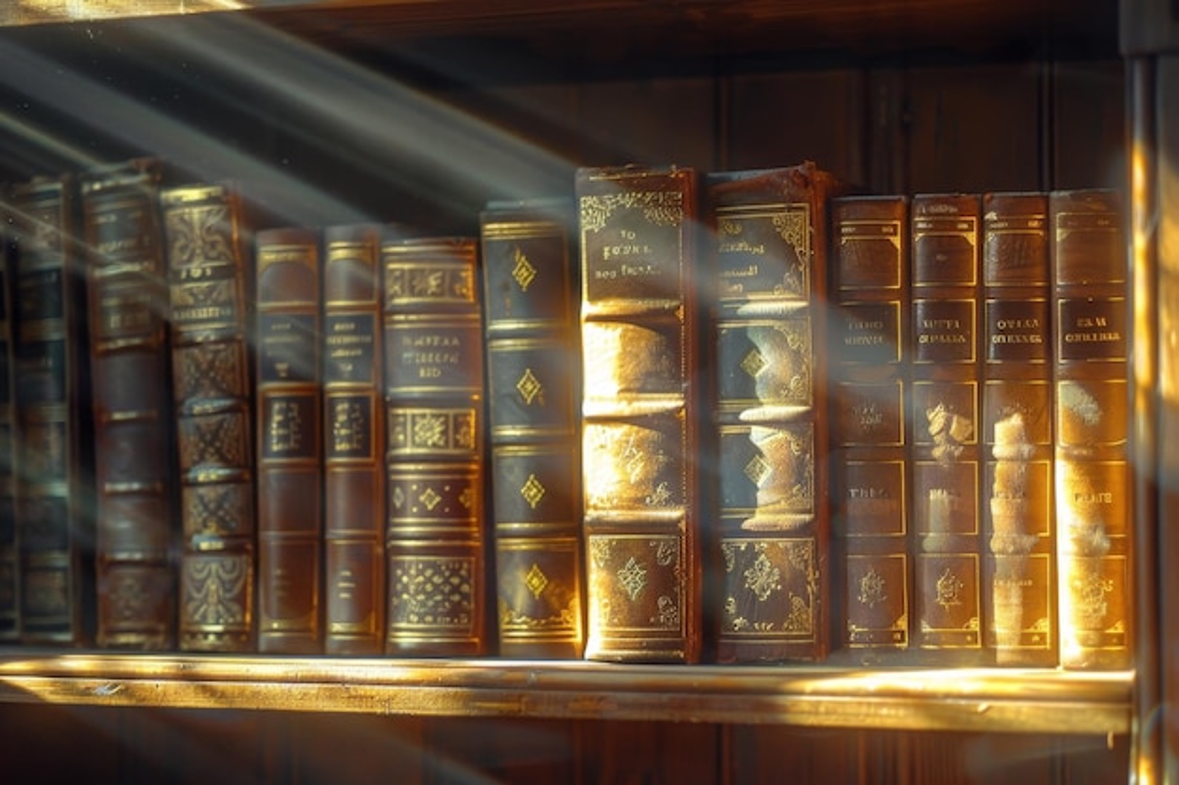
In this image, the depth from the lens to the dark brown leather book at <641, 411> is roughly 1.29 metres.
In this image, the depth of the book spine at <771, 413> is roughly 1.28 metres.
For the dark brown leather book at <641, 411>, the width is 0.06 metres.
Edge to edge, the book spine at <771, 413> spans 0.05 metres.
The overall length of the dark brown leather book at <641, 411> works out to 0.24 metres.
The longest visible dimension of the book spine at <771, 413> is 0.23 metres.
